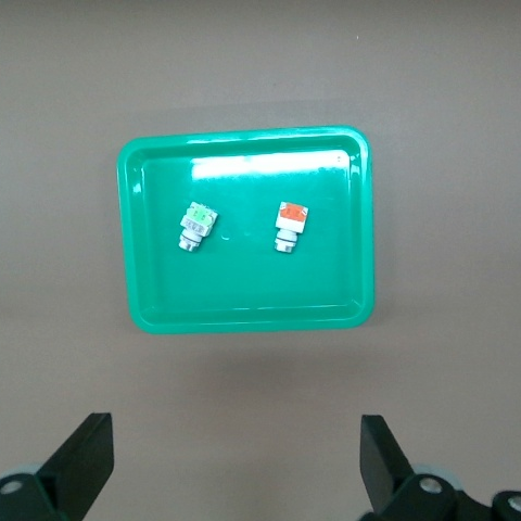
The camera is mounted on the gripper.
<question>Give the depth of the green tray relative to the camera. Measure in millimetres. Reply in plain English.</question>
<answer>Close to 591 millimeters.</answer>
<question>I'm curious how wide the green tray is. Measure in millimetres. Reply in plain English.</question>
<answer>Best guess: 329 millimeters.</answer>
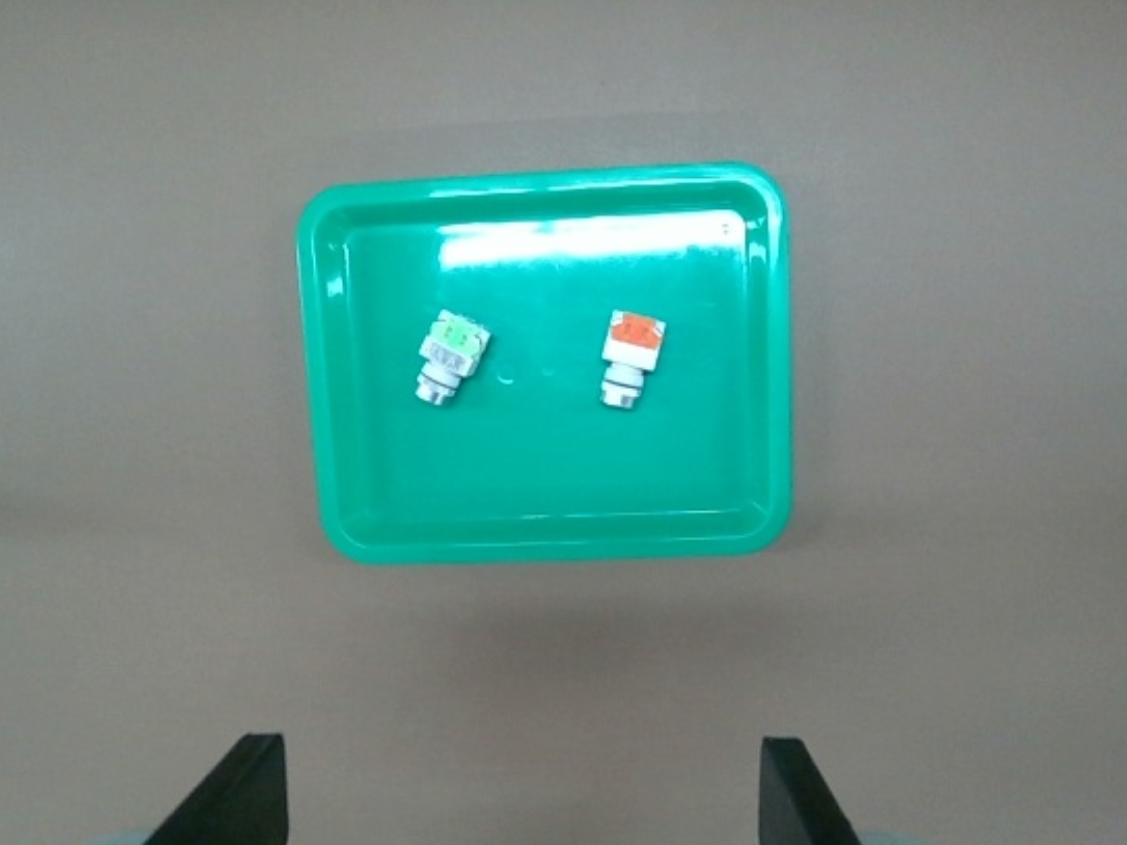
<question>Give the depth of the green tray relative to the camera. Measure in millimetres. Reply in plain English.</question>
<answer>Close to 588 millimeters.</answer>
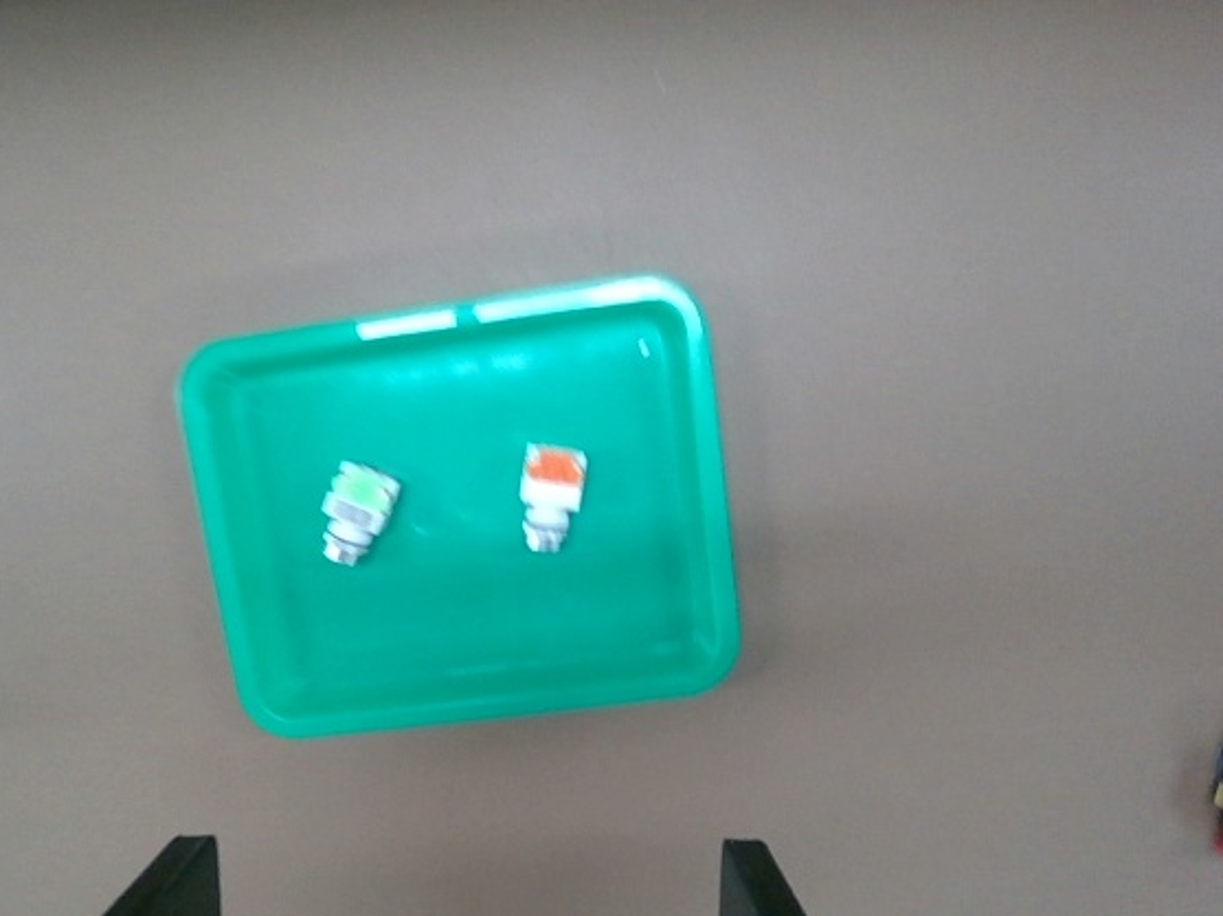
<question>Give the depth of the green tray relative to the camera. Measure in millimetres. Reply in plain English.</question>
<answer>Close to 577 millimeters.</answer>
